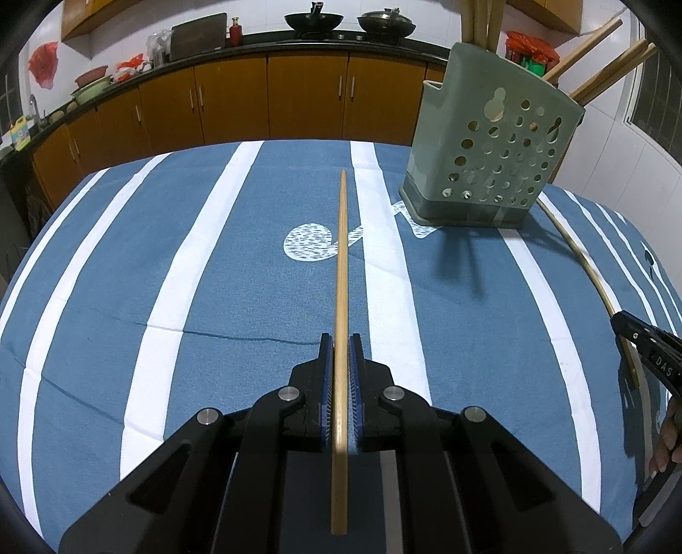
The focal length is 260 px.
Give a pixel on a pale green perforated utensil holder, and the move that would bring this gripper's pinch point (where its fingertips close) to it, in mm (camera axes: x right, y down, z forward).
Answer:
(489, 144), offset (106, -128, 16)

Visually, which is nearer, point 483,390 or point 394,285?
point 483,390

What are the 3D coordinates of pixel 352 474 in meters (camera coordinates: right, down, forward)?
(0.005, 0.087, 0.092)

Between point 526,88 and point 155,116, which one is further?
point 155,116

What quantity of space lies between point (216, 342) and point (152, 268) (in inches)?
3.30

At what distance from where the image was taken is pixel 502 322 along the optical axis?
0.484ft

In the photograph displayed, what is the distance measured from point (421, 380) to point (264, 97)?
1.376 meters

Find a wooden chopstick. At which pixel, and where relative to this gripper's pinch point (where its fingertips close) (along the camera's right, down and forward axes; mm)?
(342, 255), offset (1, -48, 29)

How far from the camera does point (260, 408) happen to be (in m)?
0.069

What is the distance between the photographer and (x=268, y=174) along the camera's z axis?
23.4 centimetres

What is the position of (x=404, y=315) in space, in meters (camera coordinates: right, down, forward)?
(0.037, 0.023, 0.148)

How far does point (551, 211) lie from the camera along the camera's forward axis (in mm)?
262

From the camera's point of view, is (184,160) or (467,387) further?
(184,160)

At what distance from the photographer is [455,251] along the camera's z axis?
0.611 ft

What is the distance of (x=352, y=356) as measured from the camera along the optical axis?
0.100 m

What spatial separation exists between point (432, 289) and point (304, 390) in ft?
0.370

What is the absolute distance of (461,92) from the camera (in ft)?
0.384

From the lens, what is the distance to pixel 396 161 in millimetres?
272

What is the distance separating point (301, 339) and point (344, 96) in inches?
51.53
